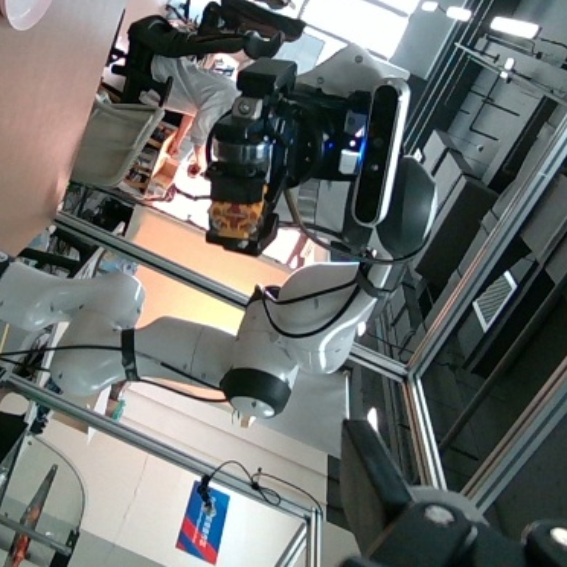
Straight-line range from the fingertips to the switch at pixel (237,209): 303 mm.
